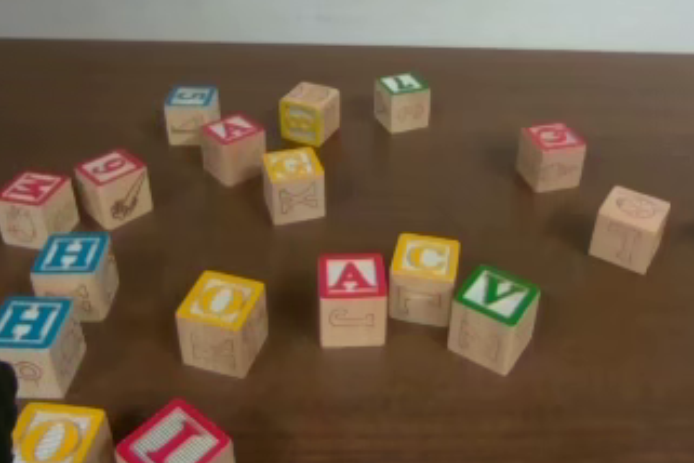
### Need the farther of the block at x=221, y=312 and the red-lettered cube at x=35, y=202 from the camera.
The red-lettered cube, it's more distant.

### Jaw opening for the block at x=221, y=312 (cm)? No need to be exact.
4 cm wide.

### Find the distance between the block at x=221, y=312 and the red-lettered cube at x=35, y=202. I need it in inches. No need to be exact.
Estimated: 5 in.

